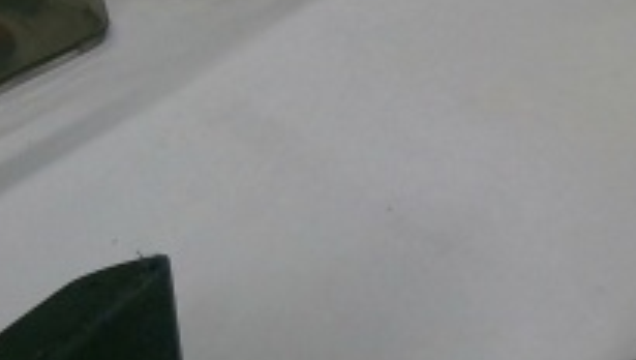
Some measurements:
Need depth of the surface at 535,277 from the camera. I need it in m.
I'd estimate 0.154m.

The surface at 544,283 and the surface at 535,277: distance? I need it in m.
The distance is about 0.003m.

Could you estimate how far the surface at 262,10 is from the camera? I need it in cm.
The depth is 23.2cm.

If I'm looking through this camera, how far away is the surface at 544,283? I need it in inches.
The depth is 6.0in.

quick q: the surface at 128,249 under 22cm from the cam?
Yep.

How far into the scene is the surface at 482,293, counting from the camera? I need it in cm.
Close to 15.1cm.

